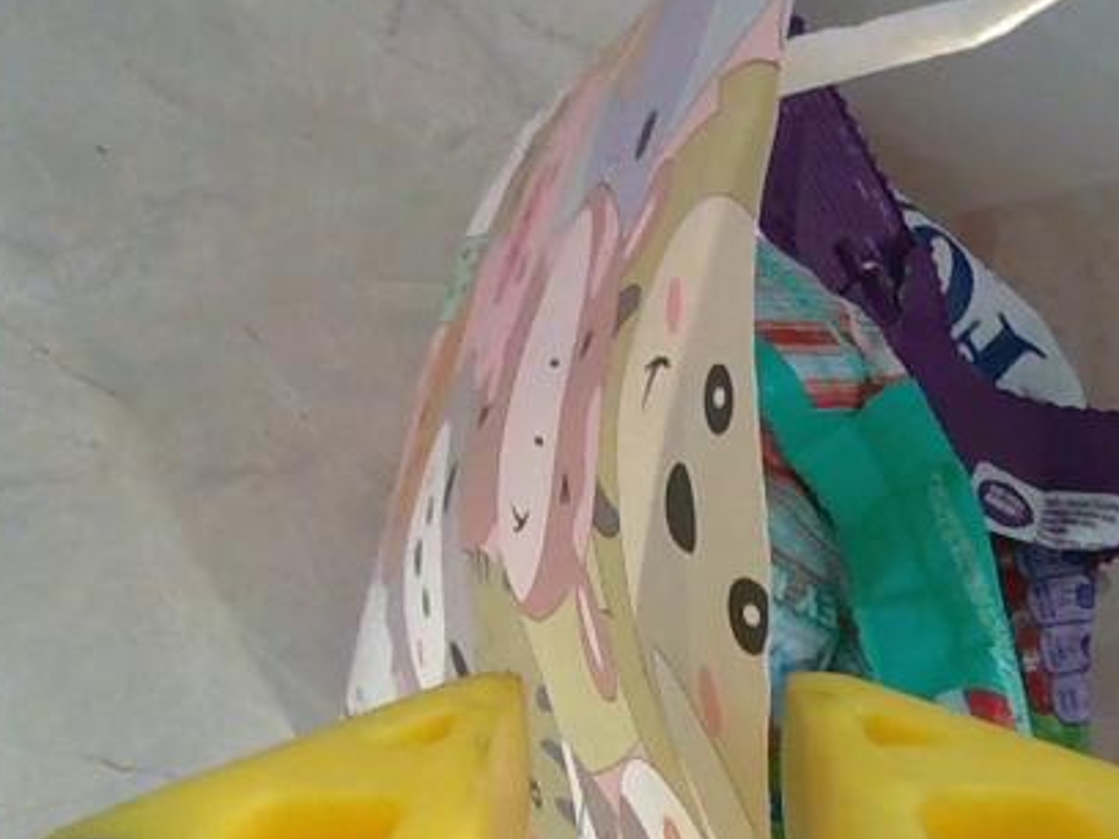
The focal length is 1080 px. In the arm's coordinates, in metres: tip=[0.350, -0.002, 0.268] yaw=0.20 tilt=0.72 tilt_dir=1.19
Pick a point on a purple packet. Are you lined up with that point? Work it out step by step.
Purple packet: at (994, 404)
Going straight down, the gripper lands at: (657, 731)
Error right in the image ≈ 0.105 m
Error up in the image ≈ 0.034 m
Image right, in the arm's axes = (cos(yaw), sin(yaw)) = (cos(0.20), sin(0.20)) = (0.980, 0.199)
Image up, in the arm's axes = (-sin(yaw), cos(yaw)) = (-0.199, 0.980)
Move = error right × image right + error up × image up = 0.105 × (0.980, 0.199) + 0.034 × (-0.199, 0.980) = (0.096, 0.054) m
Target = tip + move = (0.350, -0.002) + (0.096, 0.054) = (0.446, 0.052) m
Distance to move = √(0.096² + 0.054²) = 0.110 m
Lined up (within 0.02 m)? 0.110 ≥ 0.02, so no
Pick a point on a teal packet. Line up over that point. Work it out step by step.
Teal packet: at (898, 514)
Going straight down, the gripper lands at: (657, 731)
Error right in the image ≈ 0.059 m
Error up in the image ≈ 0.016 m
Image right, in the arm's axes = (cos(yaw), sin(yaw)) = (cos(0.20), sin(0.20)) = (0.980, 0.199)
Image up, in the arm's axes = (-sin(yaw), cos(yaw)) = (-0.199, 0.980)
Move = error right × image right + error up × image up = 0.059 × (0.980, 0.199) + 0.016 × (-0.199, 0.980) = (0.055, 0.027) m
Target = tip + move = (0.350, -0.002) + (0.055, 0.027) = (0.405, 0.025) m
Distance to move = √(0.055² + 0.027²) = 0.061 m
Lined up before the move (within 0.02 m)? 0.061 ≥ 0.02, so no
